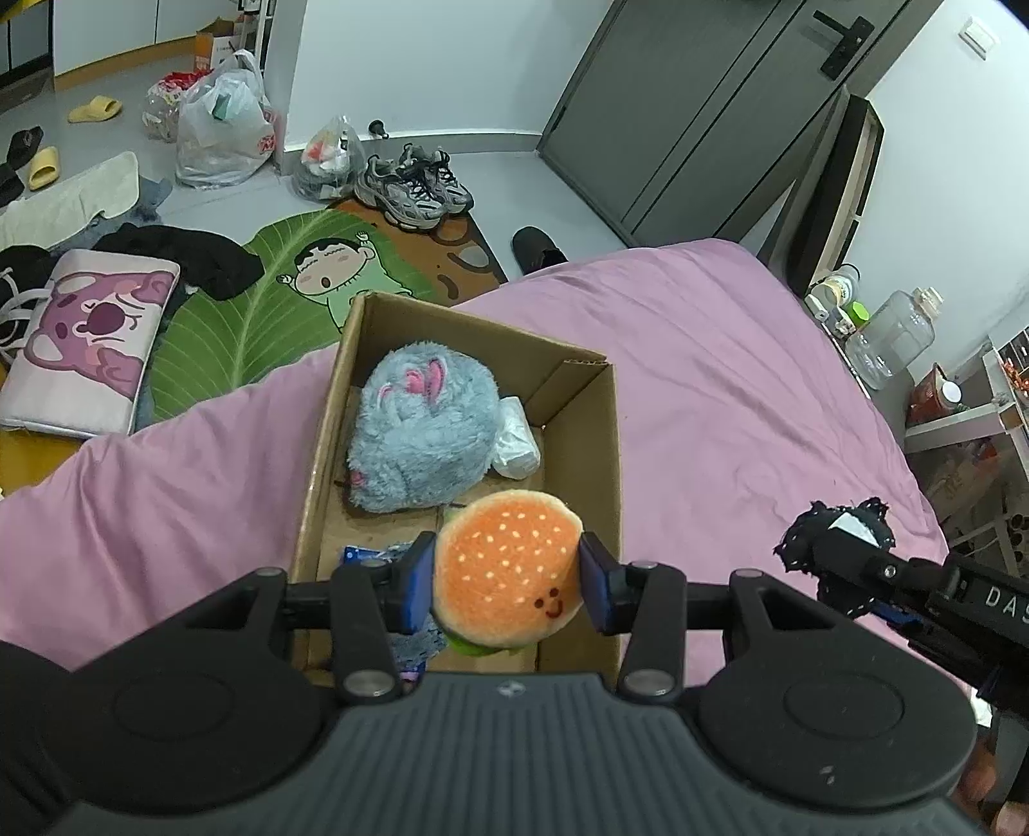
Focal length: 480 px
The real-world width of the grey fluffy rabbit plush at (426, 427) is close to 0.074 m.
Along the camera's viewing axis, the cardboard box at (563, 384) is 0.299 m out.
The vector from the grey fluffy rabbit plush at (426, 427) to the cardboard box at (563, 384) has a length of 0.097 m.
The estimated depth of the grey fluffy rabbit plush at (426, 427) from the camera is 0.244 m.
